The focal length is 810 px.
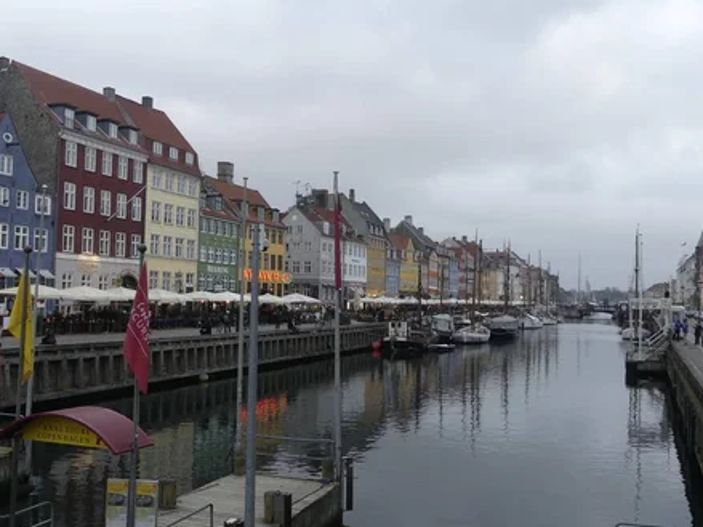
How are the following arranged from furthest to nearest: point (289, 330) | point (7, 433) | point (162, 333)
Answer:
point (289, 330)
point (162, 333)
point (7, 433)

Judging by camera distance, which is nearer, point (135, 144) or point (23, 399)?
point (23, 399)

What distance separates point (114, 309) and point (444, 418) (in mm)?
26202

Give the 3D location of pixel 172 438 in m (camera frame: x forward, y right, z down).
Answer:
(32.39, -7.17, 6.99)

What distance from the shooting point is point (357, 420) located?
38543 mm

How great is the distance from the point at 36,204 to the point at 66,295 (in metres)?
17.6

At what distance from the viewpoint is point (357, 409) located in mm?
42137

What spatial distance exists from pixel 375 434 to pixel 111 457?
37.7 feet

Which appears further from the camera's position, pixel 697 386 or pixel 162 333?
pixel 162 333

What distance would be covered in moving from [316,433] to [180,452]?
6.78 meters

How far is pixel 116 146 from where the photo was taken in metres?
68.2

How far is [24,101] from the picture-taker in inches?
2440

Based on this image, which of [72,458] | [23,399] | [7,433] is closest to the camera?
[7,433]

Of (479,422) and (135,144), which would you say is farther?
(135,144)

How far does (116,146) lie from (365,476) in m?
49.2

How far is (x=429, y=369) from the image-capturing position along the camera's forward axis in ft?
211

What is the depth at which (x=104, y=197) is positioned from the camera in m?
67.3

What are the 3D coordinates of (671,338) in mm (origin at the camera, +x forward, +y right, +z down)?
(64057, 25916, 6095)

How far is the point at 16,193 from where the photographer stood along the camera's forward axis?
56.8 metres

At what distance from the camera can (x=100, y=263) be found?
66155mm

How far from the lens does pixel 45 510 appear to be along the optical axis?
70.4 ft

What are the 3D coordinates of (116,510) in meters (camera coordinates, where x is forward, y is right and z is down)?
(13.46, -3.91, 4.10)

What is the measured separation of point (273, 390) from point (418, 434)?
15.9 metres
